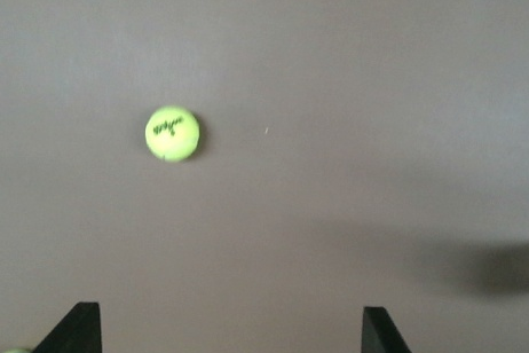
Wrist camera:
side shift to align with the ball near (173, 130): 0.099 m to the left
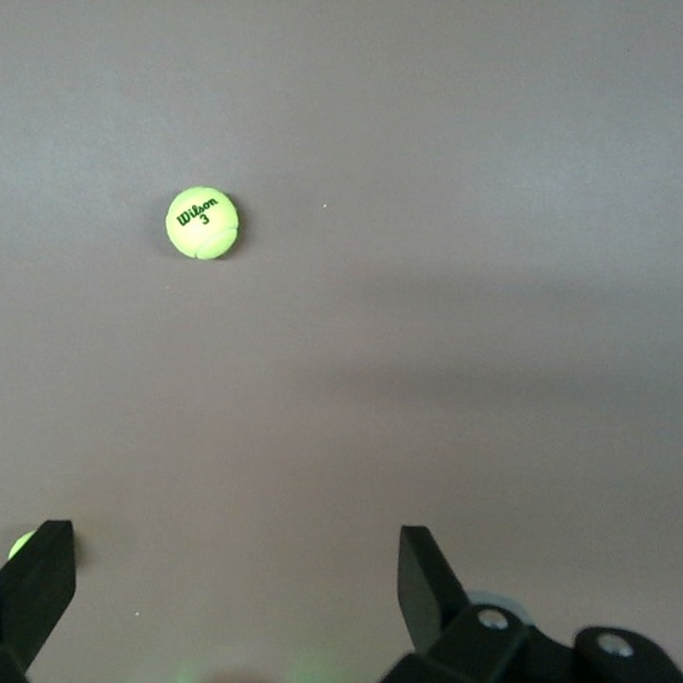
side shift to align with the ball near (202, 219): 0.054 m to the left
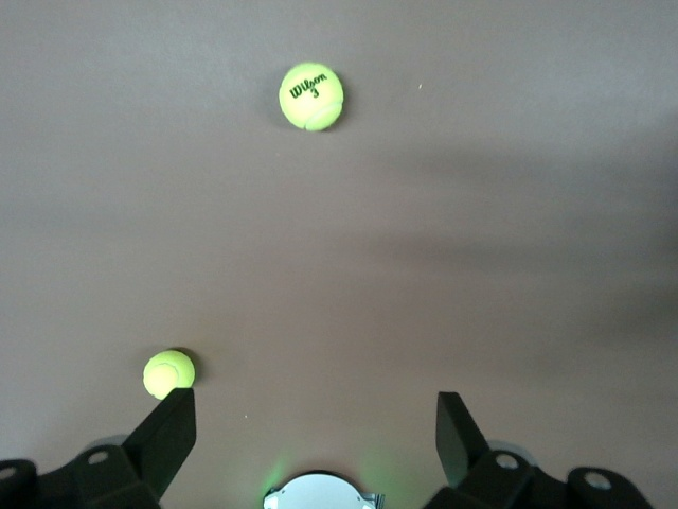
side shift to align with the ball near (311, 92): 0.021 m to the left
